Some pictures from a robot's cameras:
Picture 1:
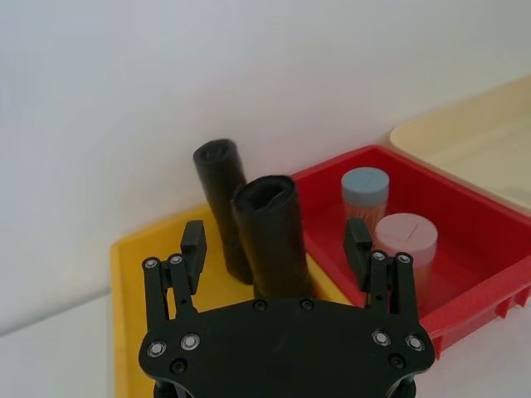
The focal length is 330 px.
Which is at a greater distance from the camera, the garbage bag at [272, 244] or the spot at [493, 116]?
The spot at [493, 116]
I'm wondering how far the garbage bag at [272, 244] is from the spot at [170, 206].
19.3 cm
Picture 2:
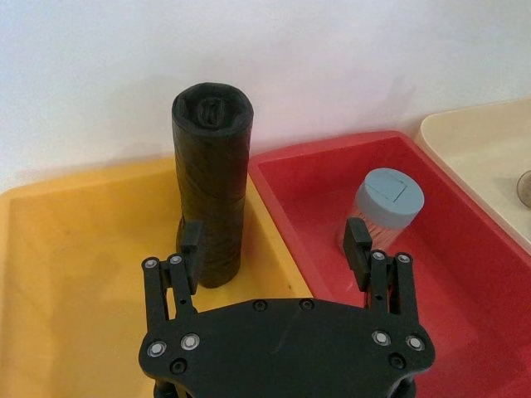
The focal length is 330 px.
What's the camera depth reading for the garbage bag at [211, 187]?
18.8 cm
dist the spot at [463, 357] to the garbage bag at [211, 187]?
25.8 cm
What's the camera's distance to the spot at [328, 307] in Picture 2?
11.6 cm
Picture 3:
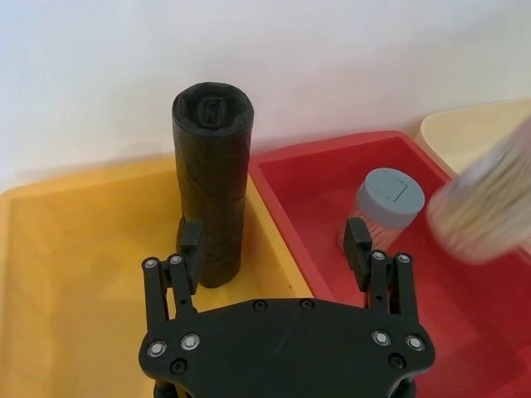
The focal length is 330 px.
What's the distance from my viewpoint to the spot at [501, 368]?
27.1 cm
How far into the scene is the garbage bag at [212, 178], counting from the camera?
18.2 cm
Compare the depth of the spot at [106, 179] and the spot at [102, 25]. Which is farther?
The spot at [106, 179]
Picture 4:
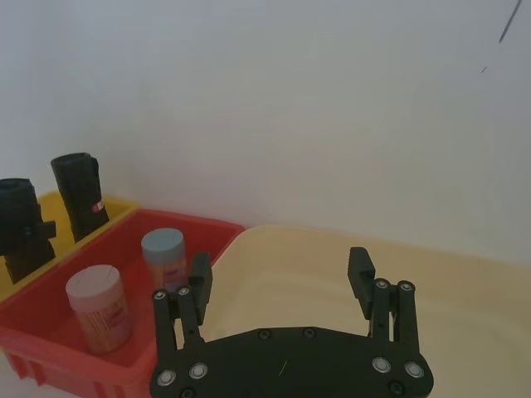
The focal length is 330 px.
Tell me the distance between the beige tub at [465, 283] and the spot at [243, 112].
33.8 cm
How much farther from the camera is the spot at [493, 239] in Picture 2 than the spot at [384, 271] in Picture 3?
13.6 cm
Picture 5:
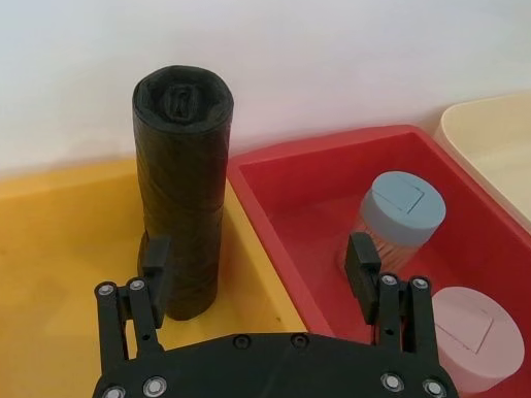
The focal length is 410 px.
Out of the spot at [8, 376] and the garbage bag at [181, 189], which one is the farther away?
The spot at [8, 376]
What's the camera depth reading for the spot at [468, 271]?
33.3 cm
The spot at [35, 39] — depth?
18.9 cm
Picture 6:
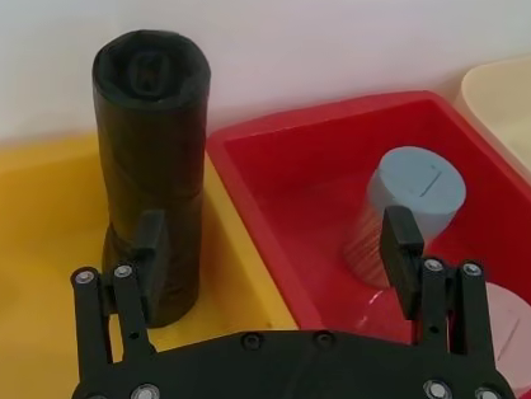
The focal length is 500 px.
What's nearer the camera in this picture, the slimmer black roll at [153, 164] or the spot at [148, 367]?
The spot at [148, 367]
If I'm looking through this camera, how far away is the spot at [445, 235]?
37.7 cm
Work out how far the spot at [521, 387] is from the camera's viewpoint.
21.2 cm
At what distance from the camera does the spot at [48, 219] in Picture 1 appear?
32.5 cm
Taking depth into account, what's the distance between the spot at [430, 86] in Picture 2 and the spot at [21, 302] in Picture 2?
40.7 cm
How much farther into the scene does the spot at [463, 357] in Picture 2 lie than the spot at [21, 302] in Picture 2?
6.7 cm
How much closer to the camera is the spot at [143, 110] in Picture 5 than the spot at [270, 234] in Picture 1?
4.8 cm
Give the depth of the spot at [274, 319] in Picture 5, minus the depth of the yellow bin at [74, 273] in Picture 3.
-3.9 cm
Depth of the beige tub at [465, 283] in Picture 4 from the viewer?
38.4 cm
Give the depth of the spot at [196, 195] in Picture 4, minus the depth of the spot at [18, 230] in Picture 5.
22.4 cm
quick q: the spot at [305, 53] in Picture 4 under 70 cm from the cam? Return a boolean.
True
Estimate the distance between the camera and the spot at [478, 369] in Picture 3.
26.9 cm
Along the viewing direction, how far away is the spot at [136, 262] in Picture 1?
38.1 cm
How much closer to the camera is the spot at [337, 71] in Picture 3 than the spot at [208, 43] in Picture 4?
10.7 cm
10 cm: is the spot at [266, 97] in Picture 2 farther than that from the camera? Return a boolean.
True
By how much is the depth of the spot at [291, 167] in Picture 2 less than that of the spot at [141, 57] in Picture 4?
10.4 cm
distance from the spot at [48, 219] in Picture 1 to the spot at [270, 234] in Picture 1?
24.6 cm
